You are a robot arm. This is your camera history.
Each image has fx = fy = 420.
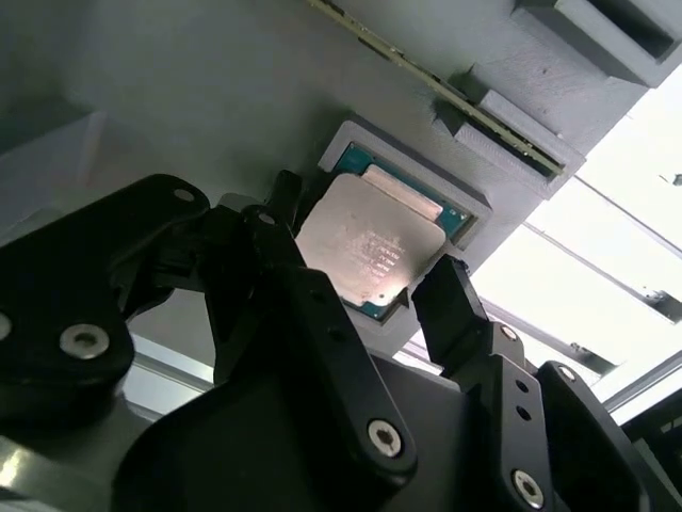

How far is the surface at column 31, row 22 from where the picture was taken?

Approx. 4.9 inches

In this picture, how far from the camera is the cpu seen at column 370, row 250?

Approx. 5.7 inches

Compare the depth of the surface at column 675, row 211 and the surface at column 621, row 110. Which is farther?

The surface at column 675, row 211

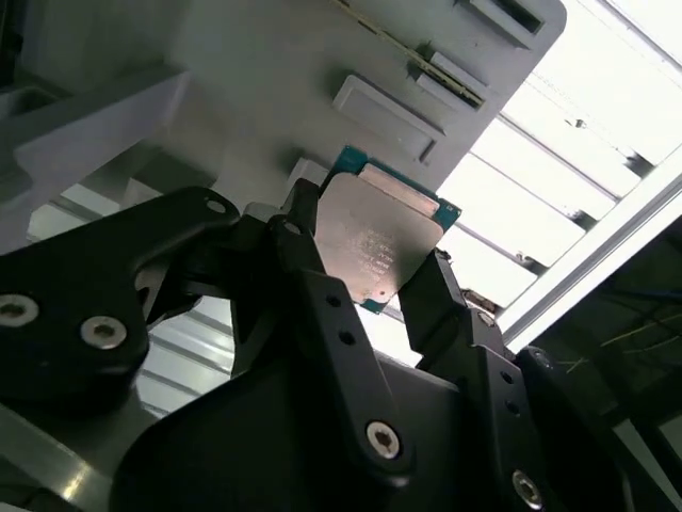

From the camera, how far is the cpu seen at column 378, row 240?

Approx. 5.6 inches

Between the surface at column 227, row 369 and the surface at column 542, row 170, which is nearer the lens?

The surface at column 542, row 170

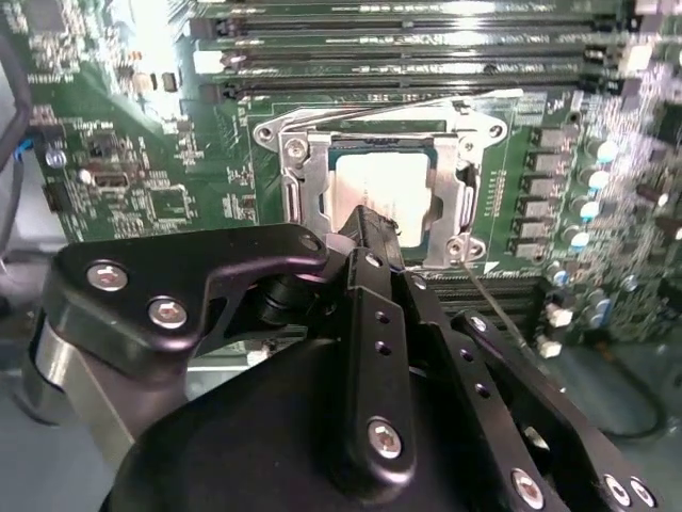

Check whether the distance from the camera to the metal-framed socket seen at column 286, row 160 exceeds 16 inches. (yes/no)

No

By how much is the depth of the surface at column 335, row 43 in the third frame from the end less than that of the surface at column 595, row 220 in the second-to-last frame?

5.0 inches

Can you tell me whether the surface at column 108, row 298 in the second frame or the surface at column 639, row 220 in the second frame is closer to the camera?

The surface at column 108, row 298 in the second frame

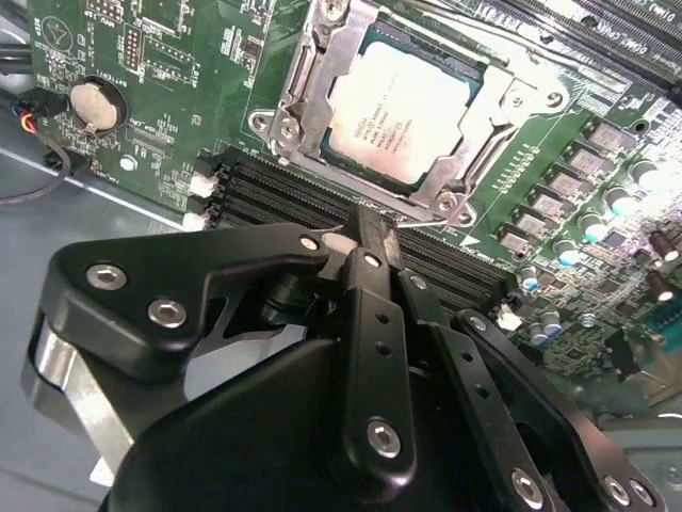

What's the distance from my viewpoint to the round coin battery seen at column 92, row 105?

Approx. 6.8 inches

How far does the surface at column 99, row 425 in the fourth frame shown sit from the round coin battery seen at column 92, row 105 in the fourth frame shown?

Approx. 6.1 inches

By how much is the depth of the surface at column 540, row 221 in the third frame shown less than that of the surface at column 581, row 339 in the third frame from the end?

44.9 inches

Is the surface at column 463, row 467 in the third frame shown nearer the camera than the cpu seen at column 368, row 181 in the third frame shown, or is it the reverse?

The surface at column 463, row 467 in the third frame shown

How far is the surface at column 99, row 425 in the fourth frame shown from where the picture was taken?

Approx. 2.6 inches

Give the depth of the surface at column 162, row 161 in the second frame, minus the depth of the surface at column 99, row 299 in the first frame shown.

6.2 inches

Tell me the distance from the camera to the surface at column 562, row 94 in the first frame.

Approx. 5.0 inches

